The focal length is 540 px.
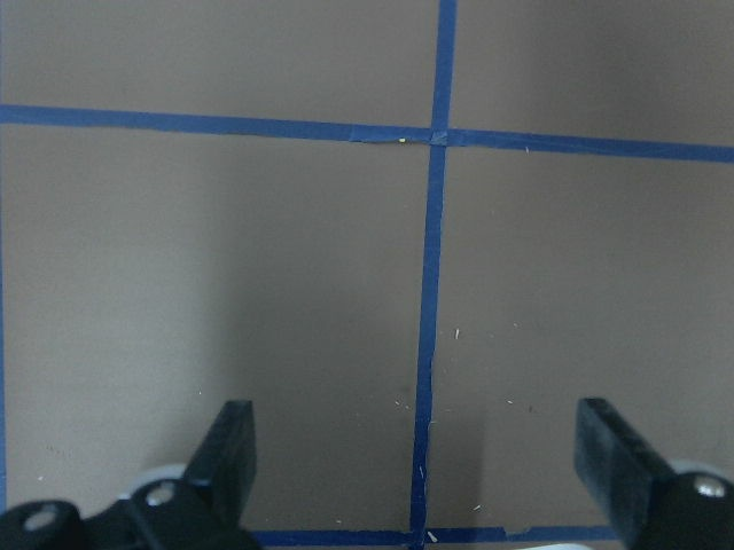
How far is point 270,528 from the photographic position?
313 mm

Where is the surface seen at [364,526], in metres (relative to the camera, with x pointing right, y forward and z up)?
(-0.007, 0.319, -0.151)

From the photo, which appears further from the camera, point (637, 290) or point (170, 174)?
point (637, 290)

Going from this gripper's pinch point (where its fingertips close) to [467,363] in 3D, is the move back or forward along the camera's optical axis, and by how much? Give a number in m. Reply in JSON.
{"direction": "forward", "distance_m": 0.159}

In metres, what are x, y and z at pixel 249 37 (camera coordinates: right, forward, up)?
(-0.069, 0.293, 0.130)

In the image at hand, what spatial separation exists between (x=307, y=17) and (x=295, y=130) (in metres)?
0.062

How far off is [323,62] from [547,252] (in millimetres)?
169

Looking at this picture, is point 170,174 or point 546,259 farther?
point 546,259

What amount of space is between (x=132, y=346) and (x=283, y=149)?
0.455ft

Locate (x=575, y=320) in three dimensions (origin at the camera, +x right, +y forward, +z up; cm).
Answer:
(12.0, 32.3, -2.8)

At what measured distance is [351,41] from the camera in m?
0.298

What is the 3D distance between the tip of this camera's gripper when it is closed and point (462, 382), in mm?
166

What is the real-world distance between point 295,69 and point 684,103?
23.1 cm

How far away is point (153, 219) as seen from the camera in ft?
0.968

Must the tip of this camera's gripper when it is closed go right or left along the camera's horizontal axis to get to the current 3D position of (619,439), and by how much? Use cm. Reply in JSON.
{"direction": "right", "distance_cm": 4.2}

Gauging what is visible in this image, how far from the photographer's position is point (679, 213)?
12.78 inches

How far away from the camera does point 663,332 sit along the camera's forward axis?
32.9cm

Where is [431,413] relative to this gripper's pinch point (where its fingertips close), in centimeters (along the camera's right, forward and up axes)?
(2.1, 15.9, -4.4)

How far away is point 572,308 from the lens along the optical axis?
322 mm

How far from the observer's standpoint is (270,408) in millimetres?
309

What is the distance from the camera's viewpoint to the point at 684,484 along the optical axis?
9.8 centimetres

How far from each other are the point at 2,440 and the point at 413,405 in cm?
23.1

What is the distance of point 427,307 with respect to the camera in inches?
12.34

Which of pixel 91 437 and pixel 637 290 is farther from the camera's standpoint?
pixel 637 290

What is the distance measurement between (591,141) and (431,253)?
0.379ft
